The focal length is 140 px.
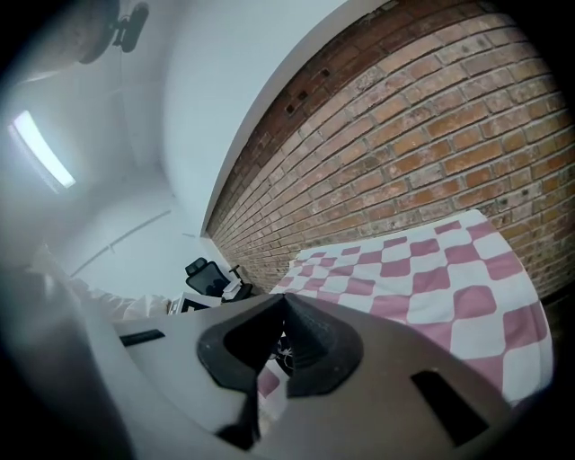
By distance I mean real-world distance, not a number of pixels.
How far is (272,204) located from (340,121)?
21.32 inches

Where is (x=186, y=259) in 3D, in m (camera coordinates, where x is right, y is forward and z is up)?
(-1.743, 1.982, -0.526)

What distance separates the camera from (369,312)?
0.25 meters

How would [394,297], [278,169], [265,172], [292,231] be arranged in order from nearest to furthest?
[394,297] → [278,169] → [265,172] → [292,231]

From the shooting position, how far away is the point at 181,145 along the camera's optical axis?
0.91 metres

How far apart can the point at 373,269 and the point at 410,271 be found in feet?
0.36

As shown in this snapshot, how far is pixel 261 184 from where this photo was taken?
2.510 ft

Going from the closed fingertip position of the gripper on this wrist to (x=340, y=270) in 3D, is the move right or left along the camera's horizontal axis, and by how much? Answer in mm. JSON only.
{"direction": "right", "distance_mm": 193}

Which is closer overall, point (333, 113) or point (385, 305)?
point (385, 305)

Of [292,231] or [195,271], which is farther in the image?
[195,271]

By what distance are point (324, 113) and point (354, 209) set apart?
380 mm

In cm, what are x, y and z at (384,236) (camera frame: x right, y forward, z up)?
(37.3, 46.6, -3.2)

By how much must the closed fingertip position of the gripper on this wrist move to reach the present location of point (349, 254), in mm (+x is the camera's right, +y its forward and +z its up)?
(253, 404, -52)

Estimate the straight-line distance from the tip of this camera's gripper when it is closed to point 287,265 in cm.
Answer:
95.0

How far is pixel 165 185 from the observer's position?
1946 millimetres

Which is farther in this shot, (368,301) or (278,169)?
(278,169)

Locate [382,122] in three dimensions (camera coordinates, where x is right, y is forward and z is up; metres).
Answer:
(0.289, 0.305, 0.326)

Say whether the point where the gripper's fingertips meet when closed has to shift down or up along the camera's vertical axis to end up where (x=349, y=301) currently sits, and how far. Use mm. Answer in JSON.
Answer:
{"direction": "down", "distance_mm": 138}

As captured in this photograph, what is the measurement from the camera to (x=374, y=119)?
1.026ft

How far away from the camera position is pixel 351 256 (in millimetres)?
493

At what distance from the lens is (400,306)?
0.21 m

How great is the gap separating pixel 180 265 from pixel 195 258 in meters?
0.29

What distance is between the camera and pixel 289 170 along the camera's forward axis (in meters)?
0.60

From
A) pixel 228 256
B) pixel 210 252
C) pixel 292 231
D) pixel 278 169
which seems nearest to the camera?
pixel 278 169

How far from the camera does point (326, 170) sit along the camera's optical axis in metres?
0.50

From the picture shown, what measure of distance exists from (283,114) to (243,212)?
0.75 metres

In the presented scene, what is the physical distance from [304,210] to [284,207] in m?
0.13
